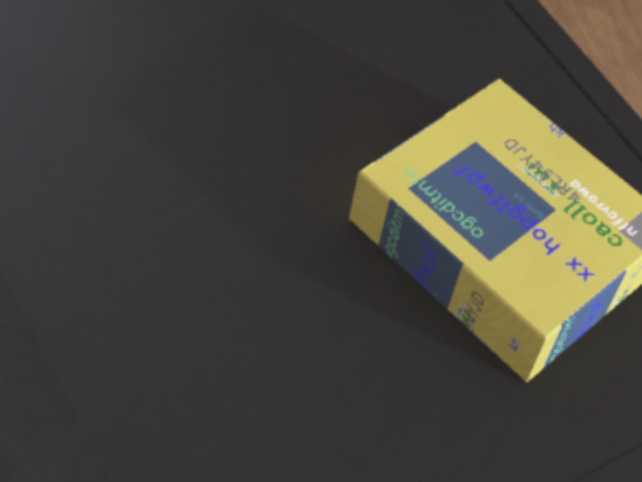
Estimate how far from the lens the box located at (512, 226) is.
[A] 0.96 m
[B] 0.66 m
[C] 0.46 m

[C]

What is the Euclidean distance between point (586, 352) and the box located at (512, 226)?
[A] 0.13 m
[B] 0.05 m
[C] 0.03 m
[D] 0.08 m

[B]

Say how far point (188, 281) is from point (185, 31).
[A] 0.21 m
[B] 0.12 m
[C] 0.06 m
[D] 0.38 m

[B]

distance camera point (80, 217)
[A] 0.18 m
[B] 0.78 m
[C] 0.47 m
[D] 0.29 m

[C]

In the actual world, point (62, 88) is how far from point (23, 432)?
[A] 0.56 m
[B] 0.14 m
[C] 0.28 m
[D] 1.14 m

[B]

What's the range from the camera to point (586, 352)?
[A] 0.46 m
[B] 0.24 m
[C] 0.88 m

[A]

